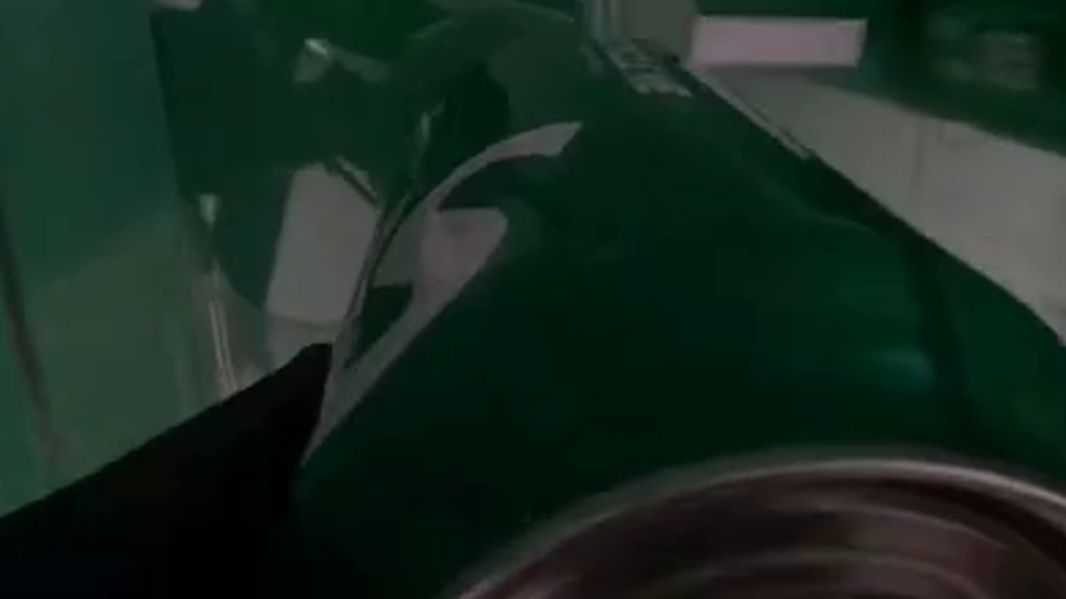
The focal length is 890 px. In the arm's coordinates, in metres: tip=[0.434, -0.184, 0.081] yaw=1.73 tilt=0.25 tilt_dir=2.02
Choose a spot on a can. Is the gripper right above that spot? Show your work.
Can: pixel (965, 586)
Spot straight below the gripper: (497, 208)
Offset right in the image ≈ 0.017 m
Offset up in the image ≈ -0.002 m
Image right, in the arm's axes = (cos(yaw), sin(yaw)) = (cos(1.73), sin(1.73)) = (-0.159, 0.987)
Image up, in the arm's axes = (-sin(yaw), cos(yaw)) = (-0.987, -0.159)
Move = offset right × image right + offset up × image up = 0.017 × (-0.159, 0.987) + (-0.002) × (-0.987, -0.159) = (-0.001, 0.017) m
Goal = tip + move = (0.434, -0.184) + (-0.001, 0.017) = (0.433, -0.167) m
Distance to move = √((-0.001)² + 0.017²) = 0.017 m
Lined up (within 0.02 m)? 0.017 < 0.02, so yes
